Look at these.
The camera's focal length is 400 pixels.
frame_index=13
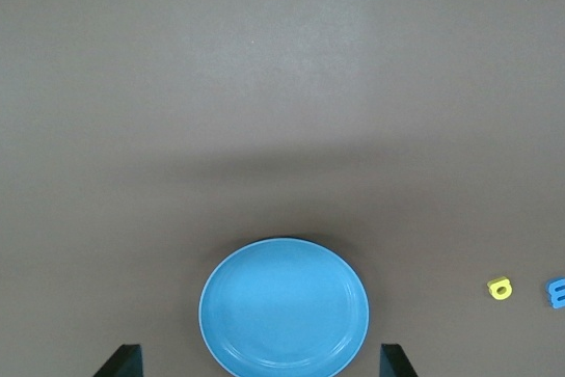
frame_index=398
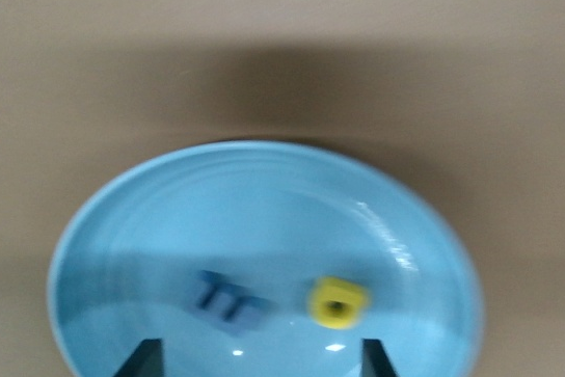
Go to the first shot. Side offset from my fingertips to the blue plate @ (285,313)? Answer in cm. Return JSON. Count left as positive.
{"left_cm": -0.6}

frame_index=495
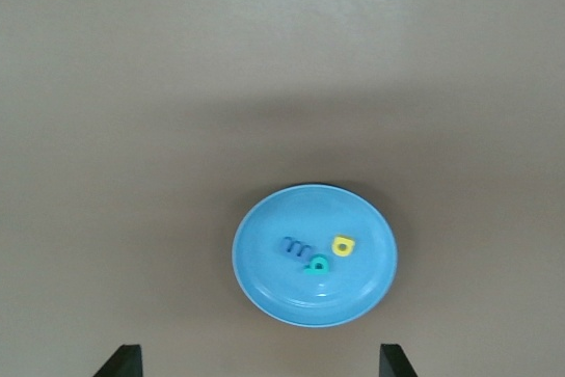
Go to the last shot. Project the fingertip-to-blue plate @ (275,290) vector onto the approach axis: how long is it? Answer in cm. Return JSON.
{"value_cm": 35.4}

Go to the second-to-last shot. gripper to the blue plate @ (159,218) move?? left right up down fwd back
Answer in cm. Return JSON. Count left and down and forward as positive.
{"left_cm": 4.9, "down_cm": -5.2, "forward_cm": 2.5}

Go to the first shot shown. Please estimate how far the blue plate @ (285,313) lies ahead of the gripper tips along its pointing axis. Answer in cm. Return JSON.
{"value_cm": 31.5}

